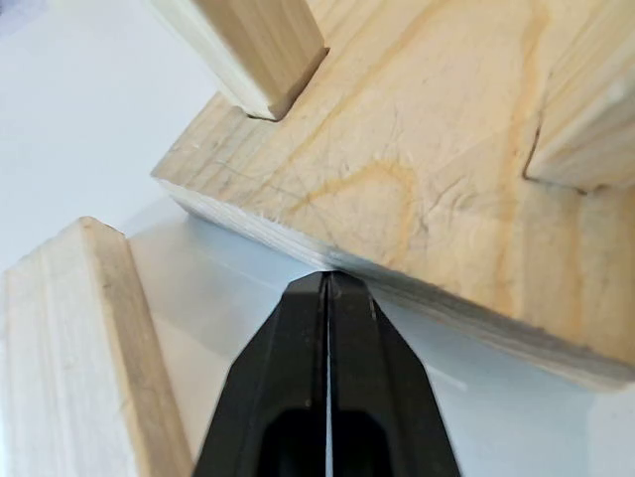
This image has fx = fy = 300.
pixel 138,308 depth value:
110 mm
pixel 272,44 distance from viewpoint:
92 mm
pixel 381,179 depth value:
82 mm
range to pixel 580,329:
57 mm
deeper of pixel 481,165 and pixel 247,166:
pixel 247,166
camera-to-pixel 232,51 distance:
83 mm
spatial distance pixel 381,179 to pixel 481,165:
25 mm
